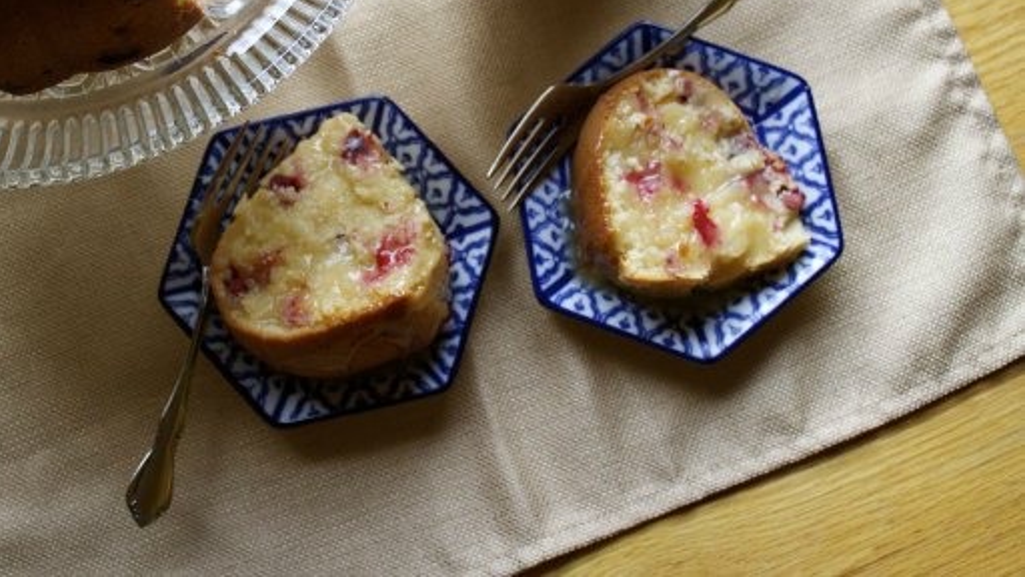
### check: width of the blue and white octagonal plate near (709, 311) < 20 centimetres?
yes

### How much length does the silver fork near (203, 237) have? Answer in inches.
around 6.7 inches

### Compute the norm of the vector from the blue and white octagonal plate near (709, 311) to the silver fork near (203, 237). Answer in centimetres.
around 21.3 centimetres

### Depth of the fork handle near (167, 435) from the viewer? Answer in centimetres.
around 86.2 centimetres

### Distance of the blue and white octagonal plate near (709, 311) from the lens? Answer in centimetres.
around 87.2 centimetres

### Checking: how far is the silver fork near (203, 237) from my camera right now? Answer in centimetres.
around 87.1 centimetres

